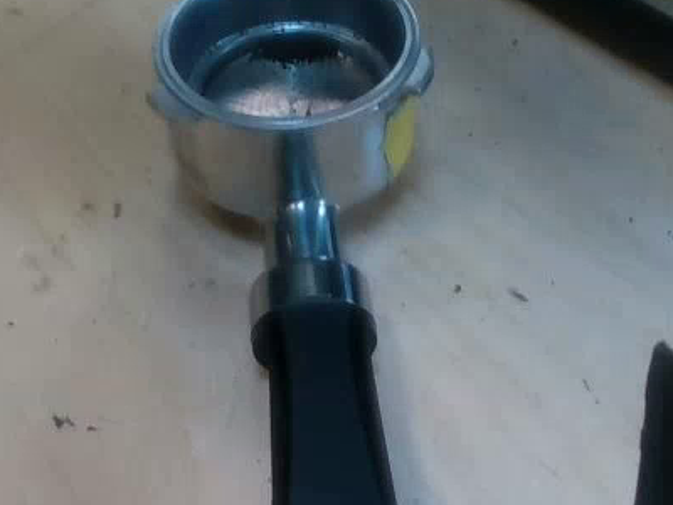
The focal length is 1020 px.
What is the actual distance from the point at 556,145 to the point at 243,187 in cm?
8.5

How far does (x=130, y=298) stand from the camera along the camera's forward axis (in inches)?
9.17

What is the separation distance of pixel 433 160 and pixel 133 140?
0.250 feet

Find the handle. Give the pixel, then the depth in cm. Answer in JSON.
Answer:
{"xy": [330, 462], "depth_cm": 18.4}

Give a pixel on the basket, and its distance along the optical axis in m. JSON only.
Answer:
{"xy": [293, 79], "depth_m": 0.251}

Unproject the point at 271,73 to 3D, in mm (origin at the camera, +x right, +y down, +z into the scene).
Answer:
(-16, -44, 252)

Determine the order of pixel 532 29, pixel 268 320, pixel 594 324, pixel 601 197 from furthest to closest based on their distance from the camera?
pixel 532 29 → pixel 601 197 → pixel 594 324 → pixel 268 320

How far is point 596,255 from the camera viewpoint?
0.803 feet

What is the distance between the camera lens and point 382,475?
7.22 inches

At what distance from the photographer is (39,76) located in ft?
0.89

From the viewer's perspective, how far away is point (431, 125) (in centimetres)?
26.6

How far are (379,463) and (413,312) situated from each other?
0.06 metres

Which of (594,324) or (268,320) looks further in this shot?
(594,324)

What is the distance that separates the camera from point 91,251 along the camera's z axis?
0.24 meters

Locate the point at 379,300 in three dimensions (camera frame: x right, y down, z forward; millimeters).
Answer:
(10, 11, 235)

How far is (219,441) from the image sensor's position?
0.21 meters

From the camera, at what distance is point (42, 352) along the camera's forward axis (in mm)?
224

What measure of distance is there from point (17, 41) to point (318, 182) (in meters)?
0.11

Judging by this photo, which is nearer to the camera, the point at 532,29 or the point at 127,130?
the point at 127,130
